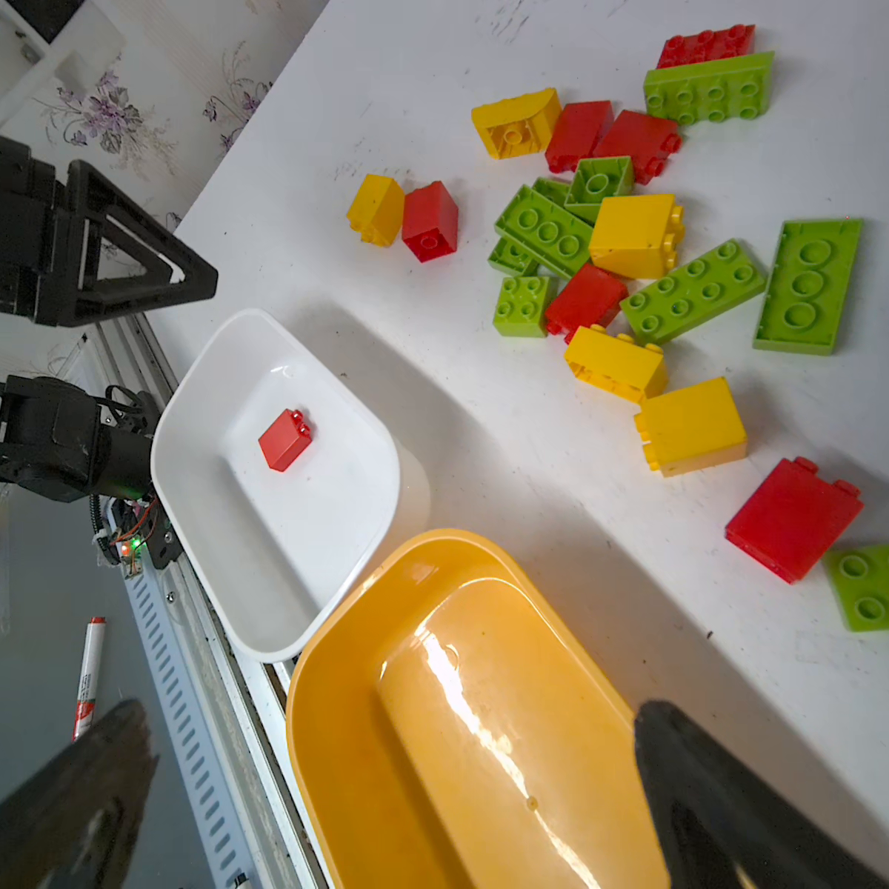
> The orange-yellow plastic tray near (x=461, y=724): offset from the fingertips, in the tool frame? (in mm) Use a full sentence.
It's 44 mm right, 180 mm down and 127 mm forward in the gripper's frame.
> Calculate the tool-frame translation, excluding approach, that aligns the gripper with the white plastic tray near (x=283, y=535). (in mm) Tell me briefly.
You'd move 82 mm left and 158 mm down.
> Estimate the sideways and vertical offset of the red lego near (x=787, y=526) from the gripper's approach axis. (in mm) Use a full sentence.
It's 170 mm right and 38 mm down in the gripper's frame.
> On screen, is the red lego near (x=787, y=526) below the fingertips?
No.
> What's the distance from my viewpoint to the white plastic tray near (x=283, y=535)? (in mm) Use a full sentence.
The distance from the camera to the white plastic tray near (x=283, y=535) is 404 mm.
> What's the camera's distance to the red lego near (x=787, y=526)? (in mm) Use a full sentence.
The red lego near (x=787, y=526) lies at roughly 211 mm from the camera.
